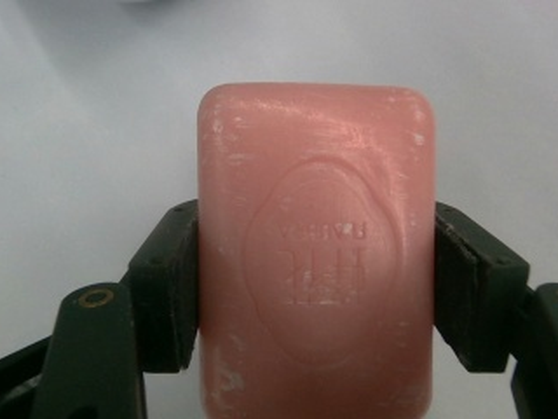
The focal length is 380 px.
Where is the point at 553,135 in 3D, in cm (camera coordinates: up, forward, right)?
(2.9, 14.5, 10.6)

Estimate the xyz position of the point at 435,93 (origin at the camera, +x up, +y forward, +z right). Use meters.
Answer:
(0.045, 0.147, 0.061)

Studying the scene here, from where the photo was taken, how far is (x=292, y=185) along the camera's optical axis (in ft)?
0.239

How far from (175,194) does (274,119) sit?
0.081 meters

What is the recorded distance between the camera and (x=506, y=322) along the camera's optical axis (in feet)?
0.224

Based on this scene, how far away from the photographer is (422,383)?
7.7 centimetres

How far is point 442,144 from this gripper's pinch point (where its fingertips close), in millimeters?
70

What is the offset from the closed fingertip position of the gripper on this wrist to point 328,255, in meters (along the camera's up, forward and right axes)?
(-0.002, -0.039, 0.000)

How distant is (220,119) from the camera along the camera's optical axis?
7.3 cm

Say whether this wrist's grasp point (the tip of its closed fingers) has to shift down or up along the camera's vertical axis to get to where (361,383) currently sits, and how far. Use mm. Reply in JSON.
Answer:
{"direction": "down", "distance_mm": 28}

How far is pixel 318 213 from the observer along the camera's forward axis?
7.3 cm

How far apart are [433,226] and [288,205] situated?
3.1cm

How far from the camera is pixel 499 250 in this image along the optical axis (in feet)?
0.231

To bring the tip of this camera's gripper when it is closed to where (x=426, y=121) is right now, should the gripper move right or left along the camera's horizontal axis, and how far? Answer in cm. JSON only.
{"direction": "right", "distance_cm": 2.0}

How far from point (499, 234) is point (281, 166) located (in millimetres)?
107

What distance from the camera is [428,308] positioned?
0.078 m

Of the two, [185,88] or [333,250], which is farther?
[185,88]

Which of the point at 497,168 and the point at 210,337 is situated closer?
the point at 210,337

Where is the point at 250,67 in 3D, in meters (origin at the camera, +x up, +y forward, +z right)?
(0.056, 0.149, -0.011)

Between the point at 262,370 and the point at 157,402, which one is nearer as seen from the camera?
the point at 262,370

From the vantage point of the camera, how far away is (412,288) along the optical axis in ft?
0.248

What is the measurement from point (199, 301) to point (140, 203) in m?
0.076

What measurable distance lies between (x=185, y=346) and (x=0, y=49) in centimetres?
15.2

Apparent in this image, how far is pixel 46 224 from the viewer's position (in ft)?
0.466

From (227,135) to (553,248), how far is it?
0.133 metres
